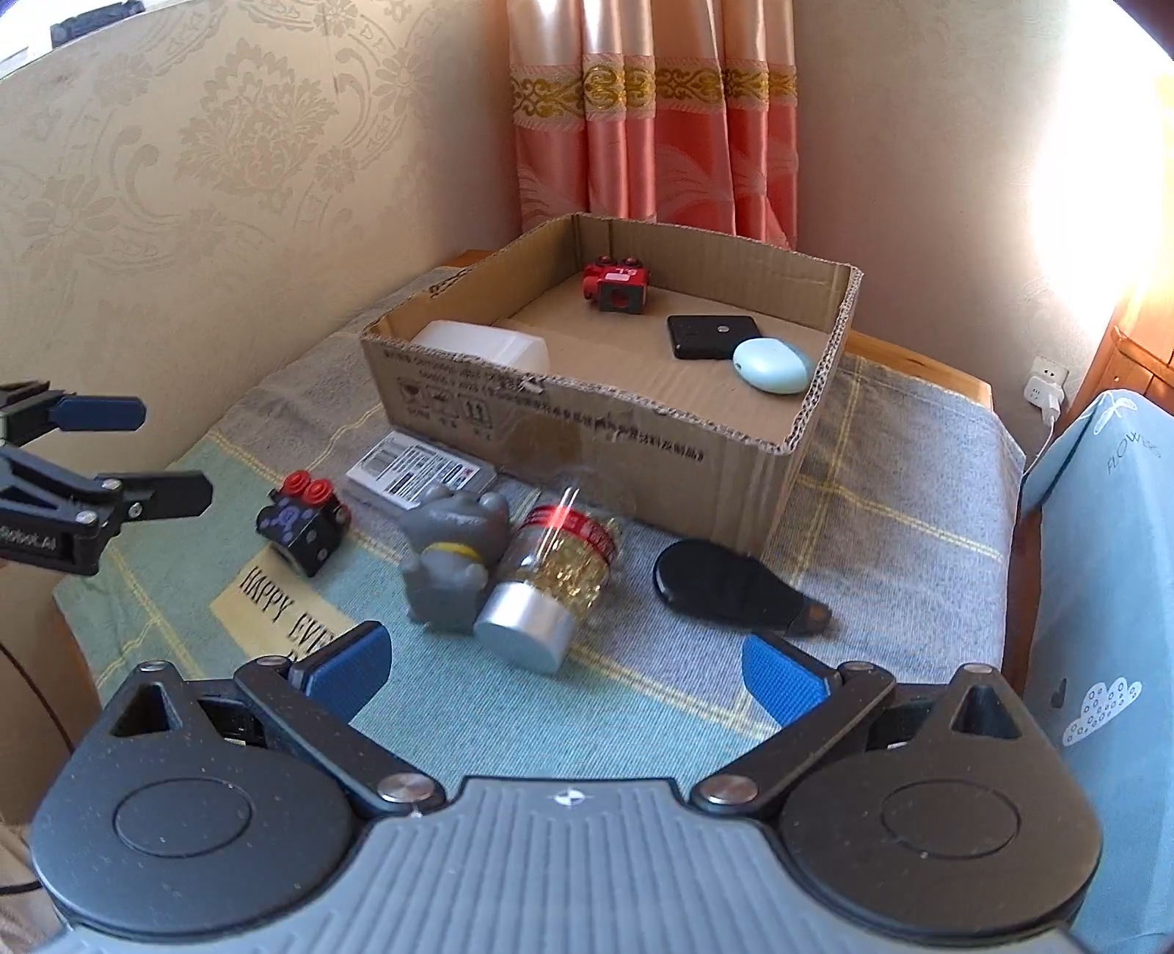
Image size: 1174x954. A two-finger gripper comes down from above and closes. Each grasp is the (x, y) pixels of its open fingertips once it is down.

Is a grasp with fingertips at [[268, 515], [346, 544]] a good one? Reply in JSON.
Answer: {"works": true}

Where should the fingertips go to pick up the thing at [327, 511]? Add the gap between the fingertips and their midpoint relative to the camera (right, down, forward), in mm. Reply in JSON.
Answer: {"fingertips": [[274, 592], [335, 476]], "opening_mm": 88, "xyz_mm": [-152, 16, 291]}

